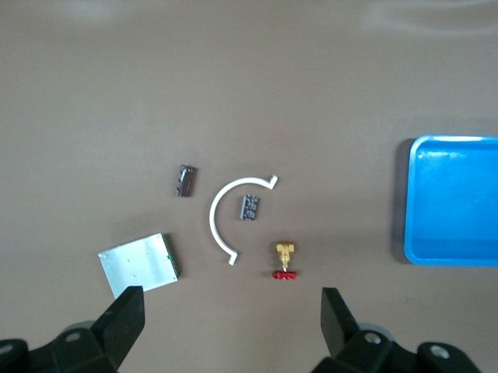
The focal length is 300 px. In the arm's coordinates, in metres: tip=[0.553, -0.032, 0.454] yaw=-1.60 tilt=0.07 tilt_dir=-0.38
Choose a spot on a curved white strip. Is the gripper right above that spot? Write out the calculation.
Curved white strip: at (246, 180)
Where the gripper would land: (241, 217)
Error right in the image ≈ 0.011 m
Error up in the image ≈ 0.072 m
Image right, in the arm's axes = (cos(yaw), sin(yaw)) = (cos(-1.60), sin(-1.60)) = (-0.029, -1.000)
Image up, in the arm's axes = (-sin(yaw), cos(yaw)) = (1.000, -0.029)
Move = error right · image right + error up · image up = 0.011 · (-0.029, -1.000) + 0.072 · (1.000, -0.029) = (0.072, -0.013) m
Goal = tip + move = (0.553, -0.032) + (0.072, -0.013) = (0.625, -0.045) m
Distance to move = √(0.072² + (-0.013)²) = 0.073 m
Lined up (within 0.02 m)? 0.073 ≥ 0.02, so no
